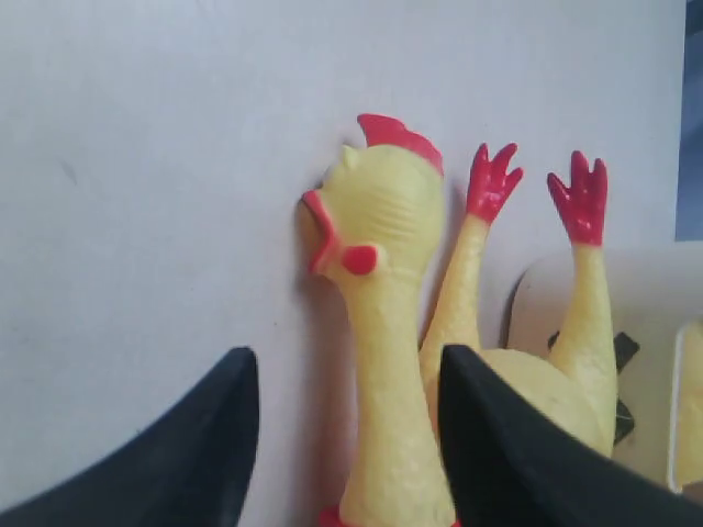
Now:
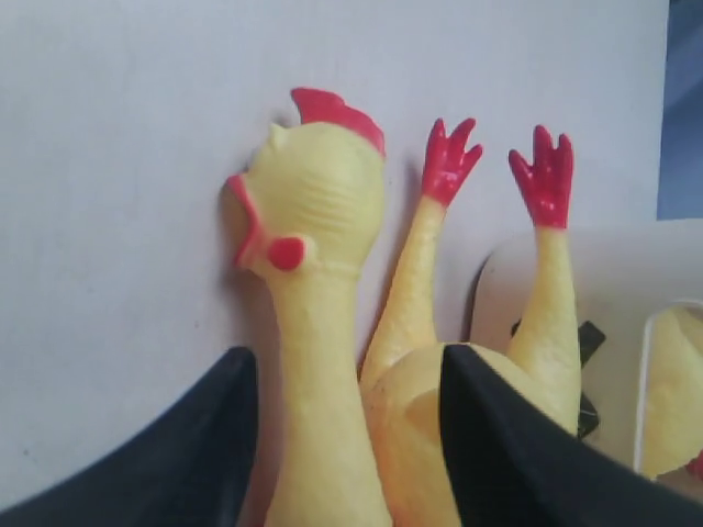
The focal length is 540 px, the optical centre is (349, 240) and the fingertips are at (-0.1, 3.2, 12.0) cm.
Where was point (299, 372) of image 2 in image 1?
[372, 364]
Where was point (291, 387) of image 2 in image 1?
[365, 376]
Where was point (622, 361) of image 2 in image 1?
[655, 371]
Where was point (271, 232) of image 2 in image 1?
[345, 241]
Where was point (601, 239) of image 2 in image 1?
[632, 257]
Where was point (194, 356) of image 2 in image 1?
[273, 351]
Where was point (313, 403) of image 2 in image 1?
[385, 392]
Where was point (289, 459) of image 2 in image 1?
[363, 442]
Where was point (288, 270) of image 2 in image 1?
[361, 274]
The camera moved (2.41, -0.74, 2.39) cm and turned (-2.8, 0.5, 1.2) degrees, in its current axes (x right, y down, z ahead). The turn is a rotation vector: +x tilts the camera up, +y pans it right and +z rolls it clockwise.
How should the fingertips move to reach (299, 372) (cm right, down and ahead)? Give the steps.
Same point in image 1: (372, 364)
Lens distortion: small
With the camera's turn undone = (372, 364) rotated by (2.8, -0.5, -1.2) degrees = (369, 336)
Disparity in x = 369 − 299 = 70 px
Pixels from centre = 369 − 349 = 20 px
Depth = (focal length × move right − pixels from centre × move ahead) / disparity = (540 × 2.41 − 20 × 2.39) / 70 = (1301.4 − 47.8) / 70 = 1253.6 / 70 = 17.9 cm
Right of the camera = (x − centre x) × depth / focal length = (299 − 349) × 17.9 / 540 = -1.7 cm
Down from the camera = (y − centre y) × depth / focal length = (372 − 240) × 17.9 / 540 = 4.4 cm
Offset = (right, down, depth) − fingertips = (-1.7, 4.4, 17.9) − (-0.1, 3.2, 12.0) = (-1.6, 1.2, 5.9) cm
Between the fingers? no
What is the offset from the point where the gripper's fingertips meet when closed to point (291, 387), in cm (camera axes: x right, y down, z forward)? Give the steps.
Same point in image 1: (365, 376)
Lens distortion: small
With the camera's turn undone = (365, 376) rotated by (2.8, -0.5, -1.2) degrees = (363, 348)
Disparity in x = 363 − 291 = 72 px
Pixels from centre = 363 − 349 = 14 px
Depth = (focal length × move right − pixels from centre × move ahead) / disparity = (540 × 2.41 − 14 × 2.39) / 72 = (1301.4 − 33.46) / 72 = 1267.94 / 72 = 17.6 cm
Right of the camera = (x − centre x) × depth / focal length = (291 − 349) × 17.6 / 540 = -1.9 cm
Down from the camera = (y − centre y) × depth / focal length = (387 − 240) × 17.6 / 540 = 4.8 cm
Offset = (right, down, depth) − fingertips = (-1.9, 4.8, 17.6) − (-0.1, 3.2, 12.0) = (-1.8, 1.6, 5.6) cm
Between the fingers? no
